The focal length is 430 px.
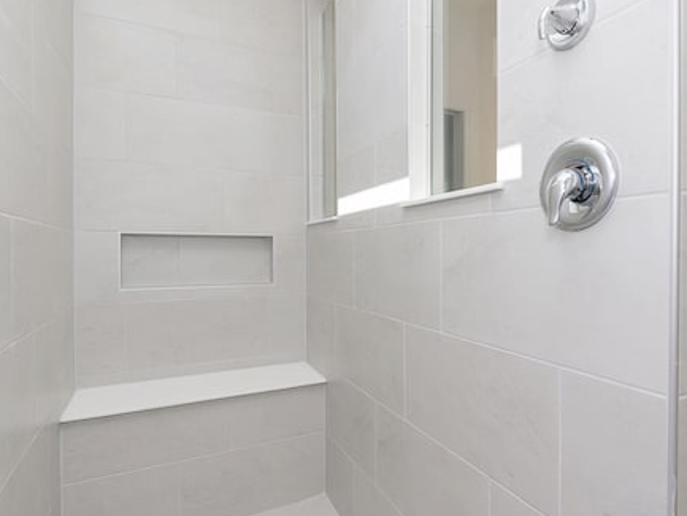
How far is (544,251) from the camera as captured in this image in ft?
2.56

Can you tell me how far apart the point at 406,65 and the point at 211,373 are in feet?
5.41

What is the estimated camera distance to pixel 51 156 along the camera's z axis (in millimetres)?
1563

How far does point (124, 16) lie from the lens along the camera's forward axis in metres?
1.99

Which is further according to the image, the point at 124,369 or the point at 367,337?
the point at 124,369

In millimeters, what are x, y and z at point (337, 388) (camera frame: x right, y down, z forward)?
(-12, 559, 1888)

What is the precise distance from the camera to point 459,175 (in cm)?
118

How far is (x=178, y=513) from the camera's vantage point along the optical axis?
1826mm

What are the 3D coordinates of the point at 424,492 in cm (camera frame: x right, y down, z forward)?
(24, 67, 124)

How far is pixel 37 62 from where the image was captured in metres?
1.37

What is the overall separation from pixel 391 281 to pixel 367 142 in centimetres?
56

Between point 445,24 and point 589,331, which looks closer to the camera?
point 589,331

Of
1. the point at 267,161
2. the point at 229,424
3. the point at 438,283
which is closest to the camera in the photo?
the point at 438,283

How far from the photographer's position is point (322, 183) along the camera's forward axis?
2.27 meters

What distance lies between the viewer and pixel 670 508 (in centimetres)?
58

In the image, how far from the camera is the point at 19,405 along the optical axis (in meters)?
1.18

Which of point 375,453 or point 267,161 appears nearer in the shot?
point 375,453

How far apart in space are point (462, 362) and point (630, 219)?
55 centimetres

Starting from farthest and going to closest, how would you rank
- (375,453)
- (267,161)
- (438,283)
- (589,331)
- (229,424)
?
(267,161) > (229,424) > (375,453) > (438,283) > (589,331)

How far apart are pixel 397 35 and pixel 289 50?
1.07 meters

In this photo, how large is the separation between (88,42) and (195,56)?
0.41 metres

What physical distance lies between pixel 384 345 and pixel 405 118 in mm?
748

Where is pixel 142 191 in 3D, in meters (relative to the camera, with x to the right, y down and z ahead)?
(-0.88, -0.30, 2.05)
